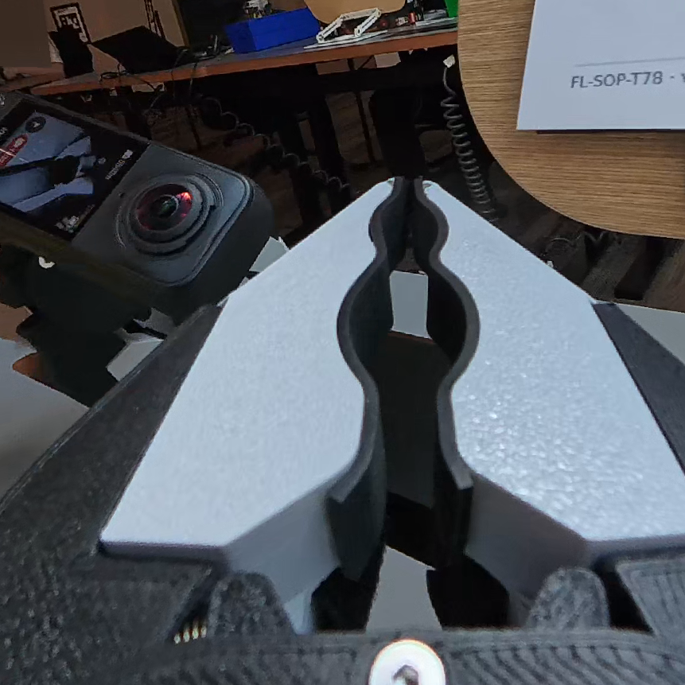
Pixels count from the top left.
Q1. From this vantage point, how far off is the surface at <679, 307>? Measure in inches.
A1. 61.2 inches.

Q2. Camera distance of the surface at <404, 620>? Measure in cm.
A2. Close to 21.6 centimeters.

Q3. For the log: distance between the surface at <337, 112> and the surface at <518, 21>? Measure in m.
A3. Around 4.644 meters, point to point.

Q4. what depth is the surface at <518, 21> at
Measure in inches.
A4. It's about 5.4 inches away.

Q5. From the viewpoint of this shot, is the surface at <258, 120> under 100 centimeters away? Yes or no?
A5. no

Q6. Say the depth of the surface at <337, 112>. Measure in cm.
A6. Roughly 448.6 centimeters from the viewpoint.

